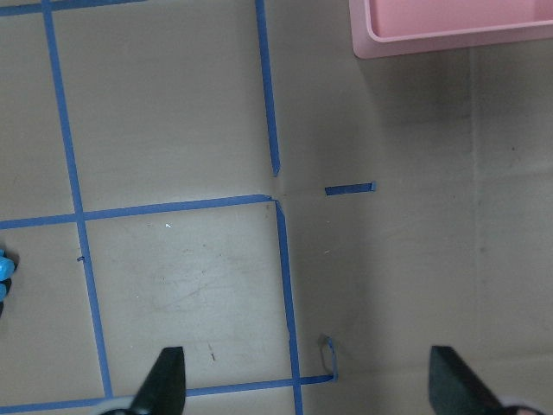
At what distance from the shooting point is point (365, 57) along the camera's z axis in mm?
458

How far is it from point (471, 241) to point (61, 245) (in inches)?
19.81

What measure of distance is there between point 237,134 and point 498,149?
316 mm

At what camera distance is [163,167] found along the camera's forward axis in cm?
47.7

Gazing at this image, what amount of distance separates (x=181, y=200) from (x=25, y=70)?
231 millimetres

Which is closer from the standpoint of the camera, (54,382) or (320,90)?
(320,90)

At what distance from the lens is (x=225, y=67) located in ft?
1.52

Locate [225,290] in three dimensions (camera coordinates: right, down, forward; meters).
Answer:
(-0.068, 0.104, 0.497)

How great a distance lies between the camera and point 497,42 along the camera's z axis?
1.492 ft

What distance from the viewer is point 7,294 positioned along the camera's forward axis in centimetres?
49.2

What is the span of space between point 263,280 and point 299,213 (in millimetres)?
95

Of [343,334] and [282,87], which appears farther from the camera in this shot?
[343,334]

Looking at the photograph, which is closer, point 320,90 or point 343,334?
point 320,90

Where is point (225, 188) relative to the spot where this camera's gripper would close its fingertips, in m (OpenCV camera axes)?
(-0.077, -0.080, 0.321)

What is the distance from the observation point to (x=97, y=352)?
19.84 inches

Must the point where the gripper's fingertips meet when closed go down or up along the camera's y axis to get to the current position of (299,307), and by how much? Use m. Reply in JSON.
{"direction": "down", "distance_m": 0.068}

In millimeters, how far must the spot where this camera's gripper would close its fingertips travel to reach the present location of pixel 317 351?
373

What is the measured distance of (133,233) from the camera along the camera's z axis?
486mm

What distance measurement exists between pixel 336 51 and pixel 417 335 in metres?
0.36

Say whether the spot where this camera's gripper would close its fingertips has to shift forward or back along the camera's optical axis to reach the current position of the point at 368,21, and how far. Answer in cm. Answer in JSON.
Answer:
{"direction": "forward", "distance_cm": 22.1}

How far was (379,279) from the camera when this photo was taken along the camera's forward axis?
1.638 feet

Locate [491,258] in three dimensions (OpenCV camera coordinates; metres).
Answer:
(0.264, 0.065, 0.499)

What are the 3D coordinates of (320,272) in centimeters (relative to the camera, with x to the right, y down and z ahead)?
(4.9, 8.2, 49.7)

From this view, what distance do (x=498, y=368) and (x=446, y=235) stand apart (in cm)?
19.4

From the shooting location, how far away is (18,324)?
0.50 metres
